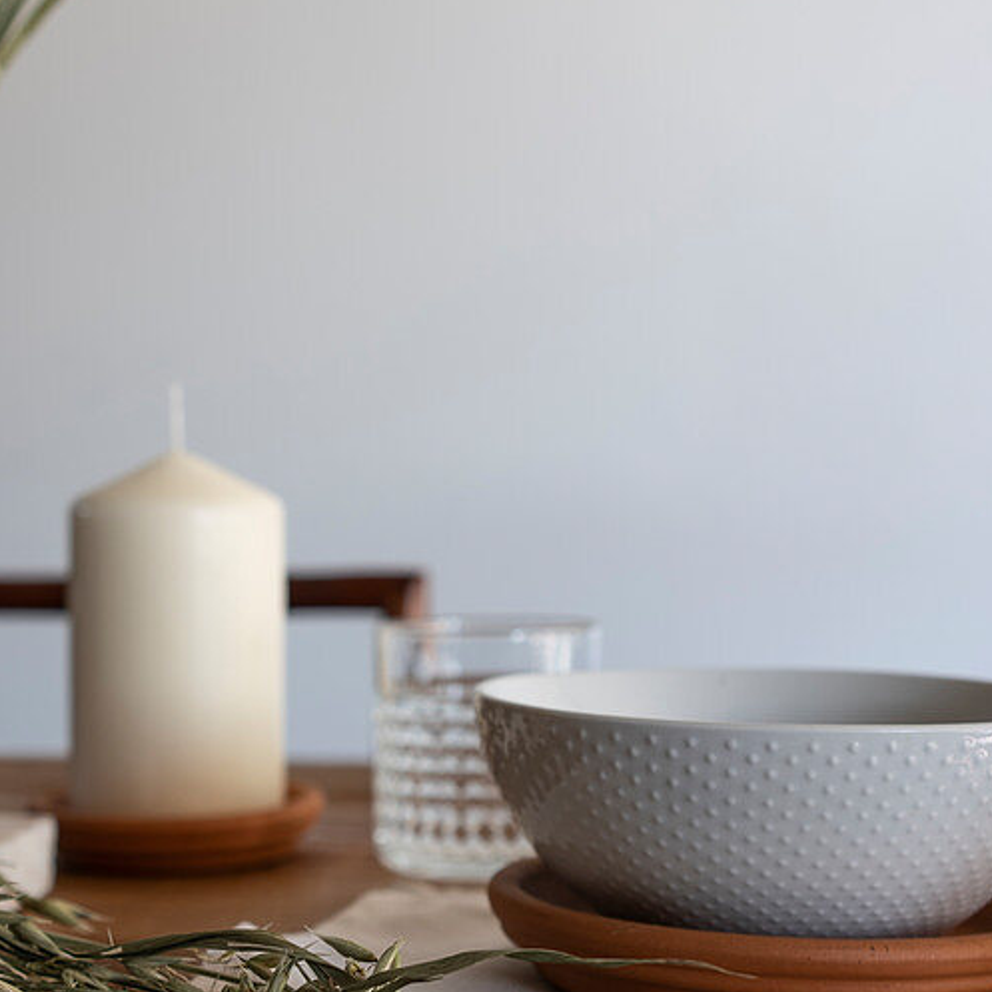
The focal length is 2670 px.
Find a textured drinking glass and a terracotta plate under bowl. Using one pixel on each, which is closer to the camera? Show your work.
Textured drinking glass: pixel (446, 737), depth ≈ 88.7 cm
Terracotta plate under bowl: pixel (805, 965), depth ≈ 62.5 cm
Comparison: 62.5 < 88.7
Closer to the camera: terracotta plate under bowl
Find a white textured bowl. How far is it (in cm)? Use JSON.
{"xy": [781, 791], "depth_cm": 62.8}
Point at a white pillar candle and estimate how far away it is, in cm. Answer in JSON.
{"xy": [176, 643], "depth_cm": 93.5}
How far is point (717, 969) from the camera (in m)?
0.620
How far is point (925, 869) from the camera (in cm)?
63.9
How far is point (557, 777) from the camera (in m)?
0.658
